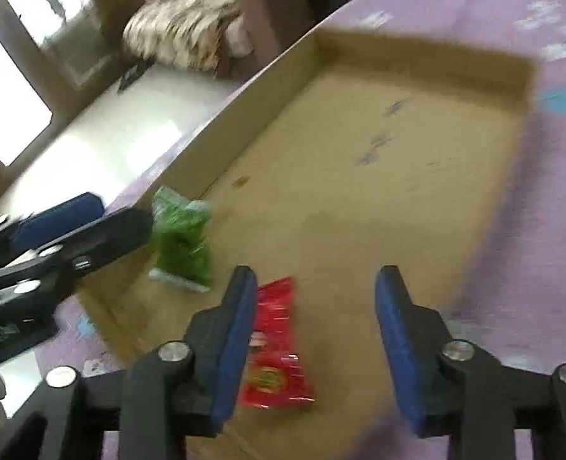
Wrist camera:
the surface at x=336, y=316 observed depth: 20.2 cm
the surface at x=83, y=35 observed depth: 239.4 cm
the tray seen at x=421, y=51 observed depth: 26.3 cm
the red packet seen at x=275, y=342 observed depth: 18.9 cm
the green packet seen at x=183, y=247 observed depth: 24.1 cm
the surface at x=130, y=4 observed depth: 249.6 cm
